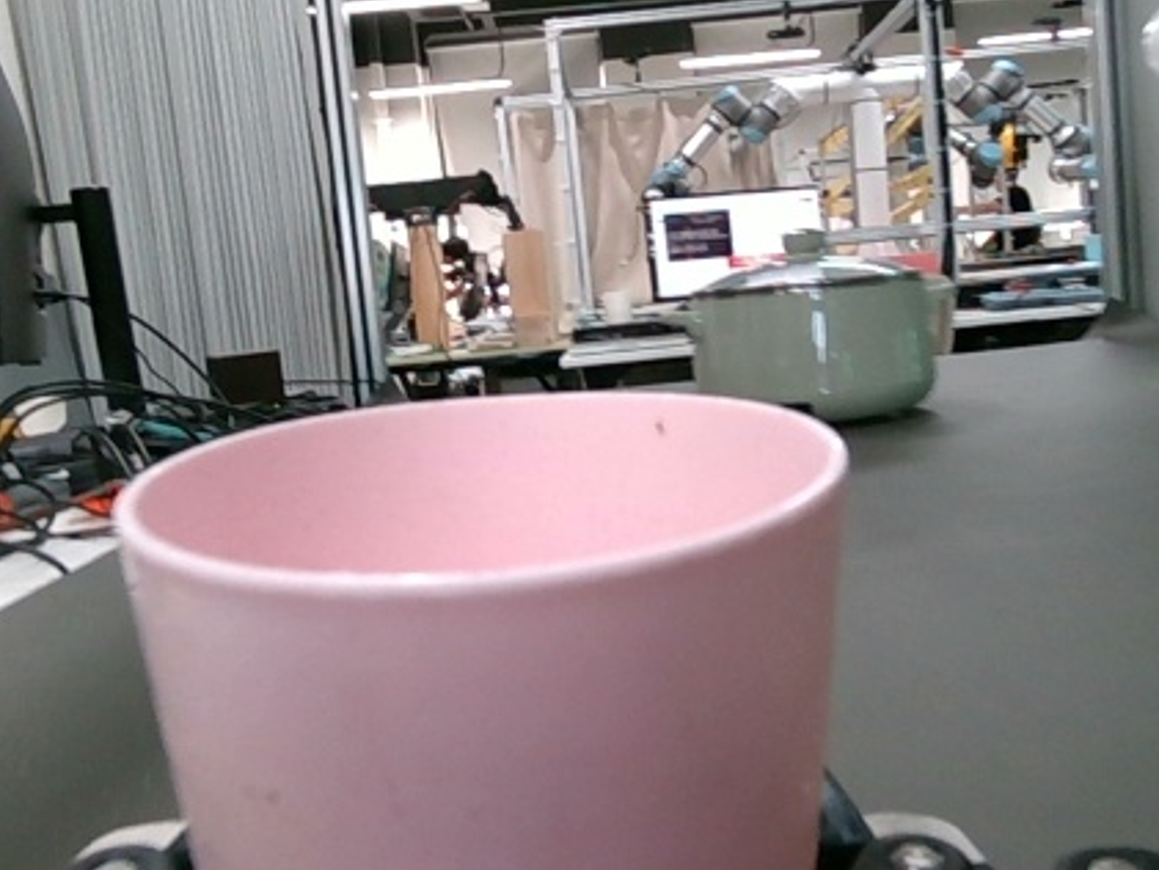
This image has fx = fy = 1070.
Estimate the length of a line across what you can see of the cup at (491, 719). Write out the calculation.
Physical size ~ 6.0 cm
Edge pixels: (161, 719), (827, 719)
Apparent size = 827 - 161 = 666 px
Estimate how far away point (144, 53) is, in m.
2.71
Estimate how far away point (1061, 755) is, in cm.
32.2
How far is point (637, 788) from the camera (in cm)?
8.3
